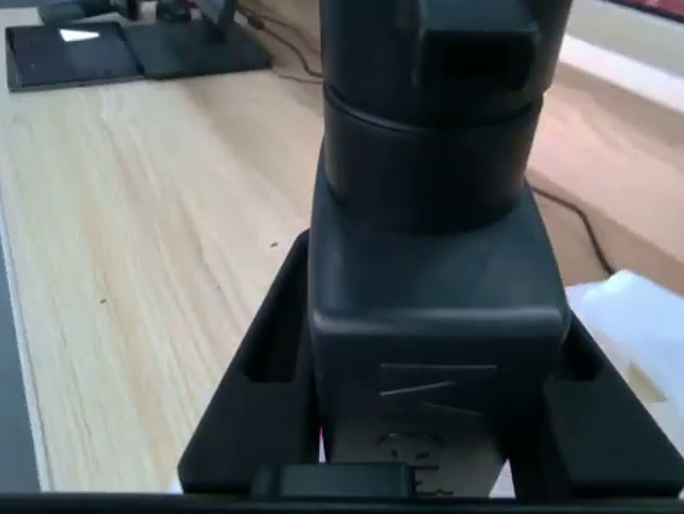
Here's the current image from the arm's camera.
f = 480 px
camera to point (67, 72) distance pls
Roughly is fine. I'd estimate 27 inches.
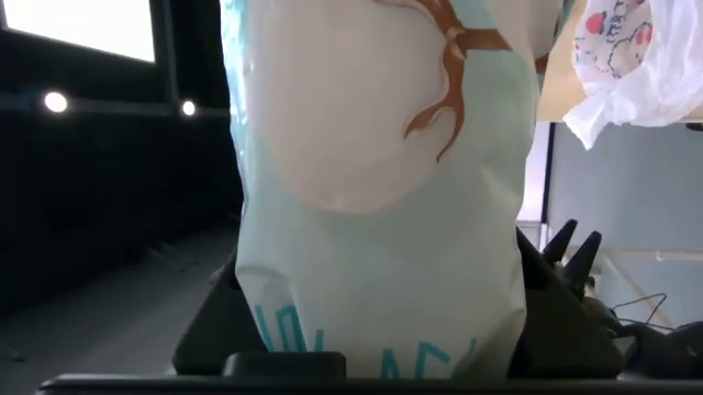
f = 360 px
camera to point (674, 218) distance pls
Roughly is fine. I'd estimate 62 inches.
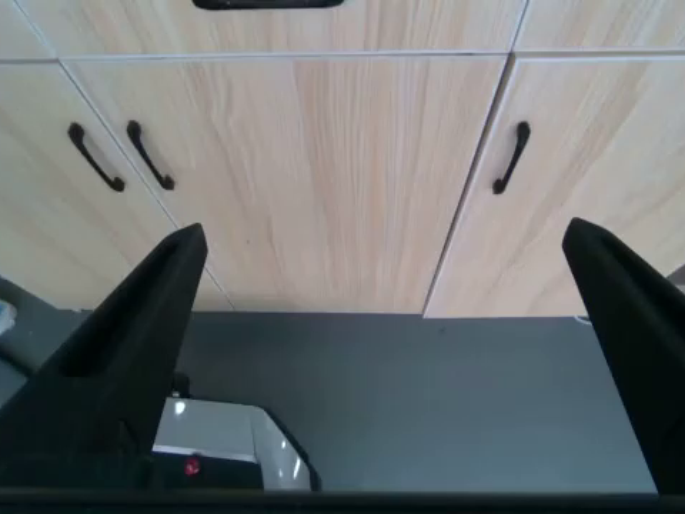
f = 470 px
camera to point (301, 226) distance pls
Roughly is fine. I'd estimate 26 inches.
